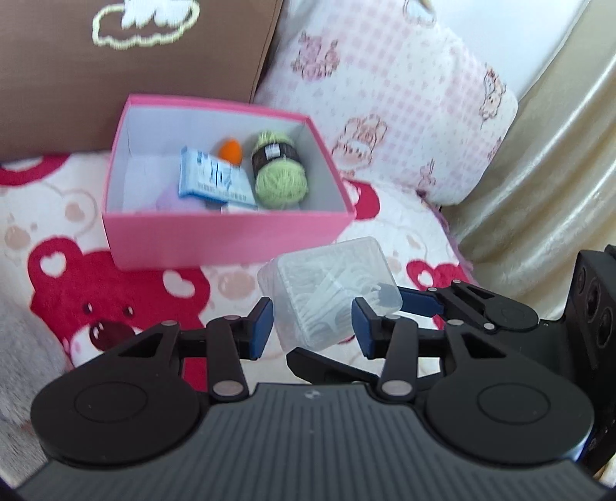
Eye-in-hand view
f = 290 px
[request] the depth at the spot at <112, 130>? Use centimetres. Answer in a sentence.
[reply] The distance between the lens and the spot at <112, 130> is 32.9 cm.
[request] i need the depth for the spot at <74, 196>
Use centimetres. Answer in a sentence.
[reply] From the lens, the spot at <74, 196> is about 29.7 cm away.
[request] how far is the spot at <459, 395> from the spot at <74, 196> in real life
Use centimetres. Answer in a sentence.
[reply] The Euclidean distance from the spot at <74, 196> to the spot at <459, 395> measures 44.8 cm.
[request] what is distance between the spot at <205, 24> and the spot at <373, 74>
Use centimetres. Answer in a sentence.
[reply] Between the spot at <205, 24> and the spot at <373, 74>, the distance is 28.2 cm.
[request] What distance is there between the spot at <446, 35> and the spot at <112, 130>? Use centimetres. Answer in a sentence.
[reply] The distance separating the spot at <446, 35> and the spot at <112, 130> is roughly 59.2 cm.
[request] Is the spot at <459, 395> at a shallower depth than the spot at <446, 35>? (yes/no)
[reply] Yes
